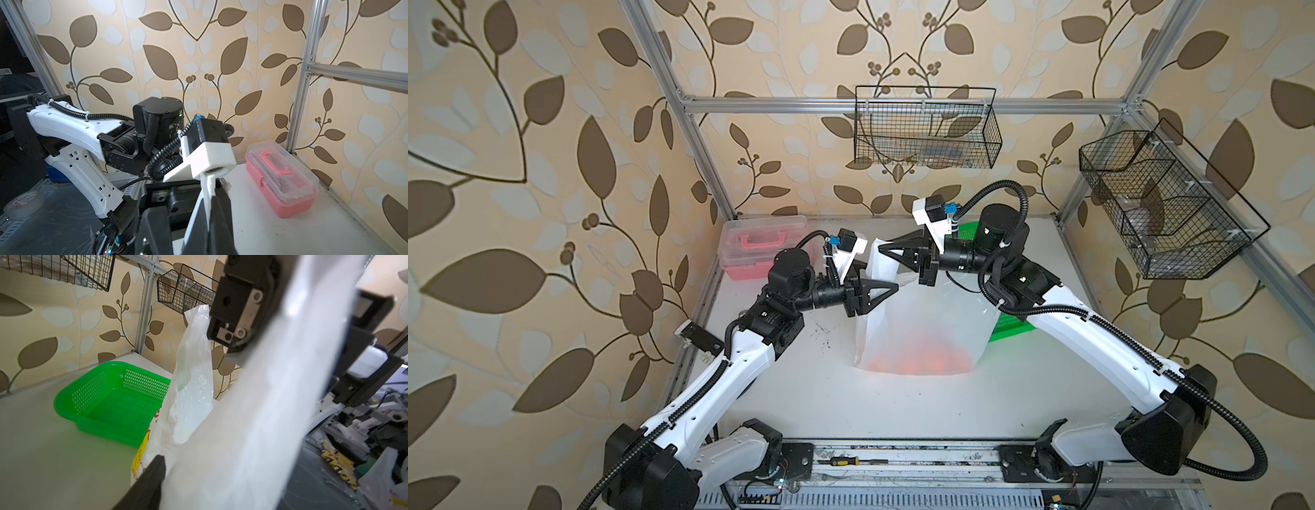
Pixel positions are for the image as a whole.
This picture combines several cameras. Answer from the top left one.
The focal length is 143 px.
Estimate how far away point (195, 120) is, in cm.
12.9
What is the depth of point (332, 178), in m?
0.557
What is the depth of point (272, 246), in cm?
42.4
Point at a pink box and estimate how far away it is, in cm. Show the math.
Pixel: (282, 176)
Endpoints: (260, 189), (300, 163)
Size in pixels = sqrt((300 - 260)**2 + (189 - 163)**2) = 48 px
Actual size ~ 17.8 cm
Depth = focal length * actual size / size in pixels = 143 * 17.8 / 48 = 53.0 cm
